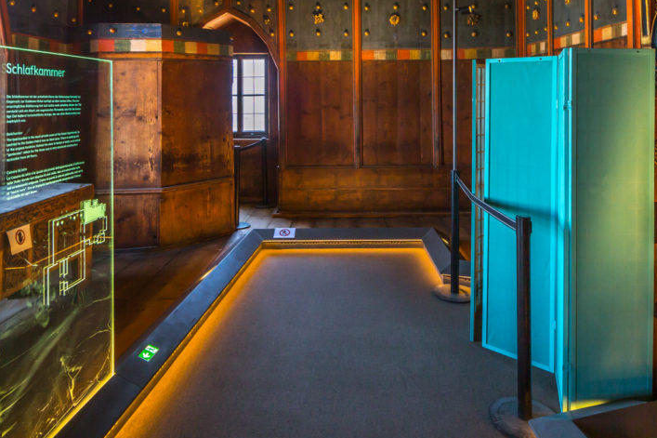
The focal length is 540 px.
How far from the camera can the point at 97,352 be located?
245 centimetres

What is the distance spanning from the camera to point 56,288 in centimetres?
199

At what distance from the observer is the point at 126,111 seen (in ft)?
18.6

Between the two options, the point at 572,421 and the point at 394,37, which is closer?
the point at 572,421

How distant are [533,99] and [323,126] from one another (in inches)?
220

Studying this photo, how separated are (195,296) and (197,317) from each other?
0.35 metres

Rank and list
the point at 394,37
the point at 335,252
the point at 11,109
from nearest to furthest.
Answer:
the point at 11,109 → the point at 335,252 → the point at 394,37

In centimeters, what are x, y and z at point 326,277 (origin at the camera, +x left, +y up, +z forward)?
(1, -49, 455)

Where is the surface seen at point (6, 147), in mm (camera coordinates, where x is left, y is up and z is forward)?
(930, 209, 1602)

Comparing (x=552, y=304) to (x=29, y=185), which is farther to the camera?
(x=552, y=304)

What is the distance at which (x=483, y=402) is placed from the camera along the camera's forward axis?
2.42m

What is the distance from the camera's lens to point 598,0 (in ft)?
18.3

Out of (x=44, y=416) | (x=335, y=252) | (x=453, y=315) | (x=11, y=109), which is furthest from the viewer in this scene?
(x=335, y=252)

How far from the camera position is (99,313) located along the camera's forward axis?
2432 mm

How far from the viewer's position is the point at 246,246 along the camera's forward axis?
5.30 m

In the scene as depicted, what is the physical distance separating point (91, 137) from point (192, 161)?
414 centimetres

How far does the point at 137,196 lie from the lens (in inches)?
226

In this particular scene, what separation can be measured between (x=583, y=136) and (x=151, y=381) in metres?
2.24

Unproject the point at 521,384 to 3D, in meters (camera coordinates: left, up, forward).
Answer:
(-0.81, -0.69, 2.22)

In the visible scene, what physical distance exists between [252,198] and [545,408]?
7.60 metres

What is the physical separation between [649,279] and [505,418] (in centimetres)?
85

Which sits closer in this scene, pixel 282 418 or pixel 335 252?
pixel 282 418

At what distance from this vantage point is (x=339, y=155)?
7.89 metres
